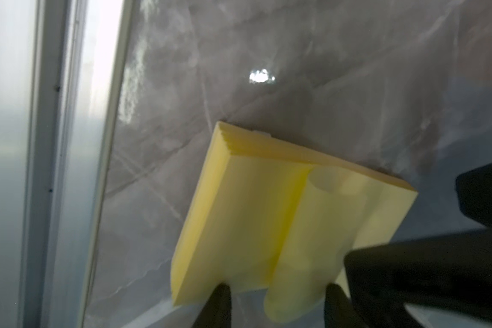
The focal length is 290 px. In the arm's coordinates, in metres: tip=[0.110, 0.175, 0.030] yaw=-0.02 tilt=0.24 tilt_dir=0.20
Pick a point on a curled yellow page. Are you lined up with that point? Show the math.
Curled yellow page: at (316, 240)
Where the gripper would land: (277, 284)
Offset right in the image ≈ 0.013 m
Offset up in the image ≈ 0.018 m
Image right, in the arm's axes = (cos(yaw), sin(yaw)) = (cos(-0.02), sin(-0.02)) = (1.000, -0.020)
Image up, in the arm's axes = (-sin(yaw), cos(yaw)) = (0.020, 1.000)
Move = offset right · image right + offset up · image up = 0.013 · (1.000, -0.020) + 0.018 · (0.020, 1.000) = (0.013, 0.018) m
Target = tip + move = (0.110, 0.175) + (0.013, 0.018) = (0.123, 0.193) m
Distance to move = √(0.013² + 0.018²) = 0.022 m
Lined up (within 0.02 m)? 0.022 ≥ 0.02, so no
